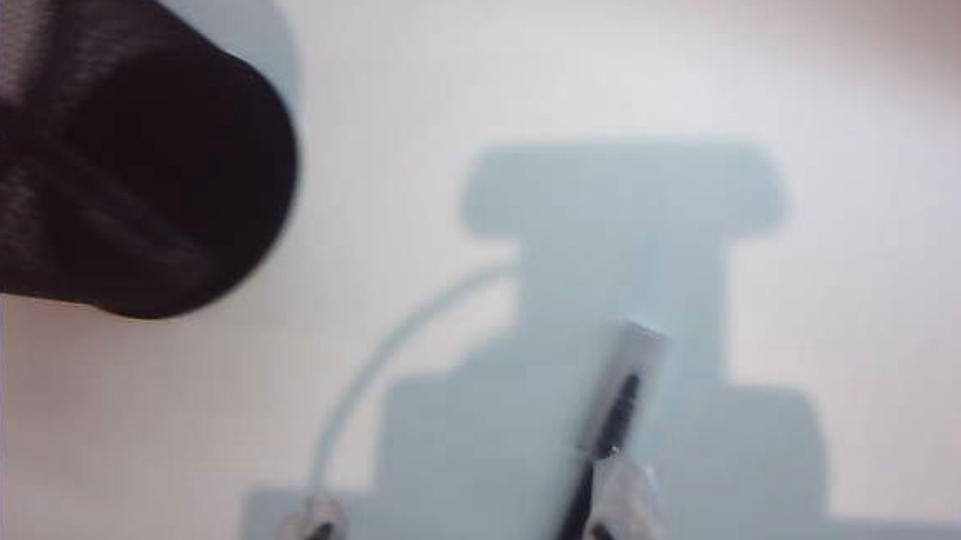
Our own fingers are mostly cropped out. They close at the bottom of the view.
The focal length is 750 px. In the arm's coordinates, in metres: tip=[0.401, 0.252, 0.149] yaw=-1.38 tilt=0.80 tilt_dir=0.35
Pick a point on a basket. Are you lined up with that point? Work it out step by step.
Basket: at (128, 165)
Going straight down, the gripper lands at: (568, 482)
Error right in the image ≈ -0.086 m
Error up in the image ≈ 0.066 m
Image right, in the arm's axes = (cos(yaw), sin(yaw)) = (cos(-1.38), sin(-1.38)) = (0.190, -0.982)
Image up, in the arm's axes = (-sin(yaw), cos(yaw)) = (0.982, 0.190)
Move = error right × image right + error up × image up = -0.086 × (0.190, -0.982) + 0.066 × (0.982, 0.190) = (0.048, 0.097) m
Goal = tip + move = (0.401, 0.252) + (0.048, 0.097) = (0.449, 0.349) m
Length of the move = √(0.048² + 0.097²) = 0.108 m
Lined up (within 0.02 m)? 0.108 ≥ 0.02, so no
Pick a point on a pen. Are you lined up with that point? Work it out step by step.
Pen: at (568, 534)
Going straight down, the gripper lands at: (568, 482)
Error right in the image ≈ 0.000 m
Error up in the image ≈ -0.012 m
Image right, in the arm's axes = (cos(yaw), sin(yaw)) = (cos(-1.38), sin(-1.38)) = (0.190, -0.982)
Image up, in the arm's axes = (-sin(yaw), cos(yaw)) = (0.982, 0.190)
Move = error right × image right + error up × image up = 0.000 × (0.190, -0.982) + (-0.012) × (0.982, 0.190) = (-0.012, -0.002) m
Goal = tip + move = (0.401, 0.252) + (-0.012, -0.002) = (0.389, 0.250) m
Length of the move = √((-0.012)² + (-0.002)²) = 0.012 m
Lined up (within 0.02 m)? 0.012 < 0.02, so yes
